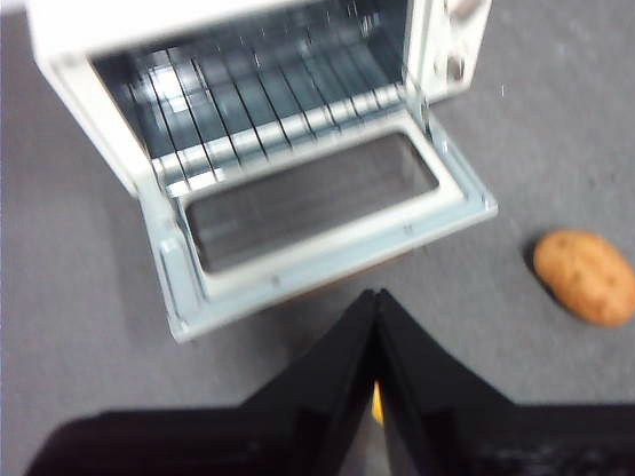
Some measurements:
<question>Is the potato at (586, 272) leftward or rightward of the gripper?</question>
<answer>right</answer>
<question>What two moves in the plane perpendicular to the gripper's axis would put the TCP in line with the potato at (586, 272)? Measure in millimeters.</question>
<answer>right by 171mm, down by 132mm</answer>
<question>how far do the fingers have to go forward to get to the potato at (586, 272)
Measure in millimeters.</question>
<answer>~272mm</answer>
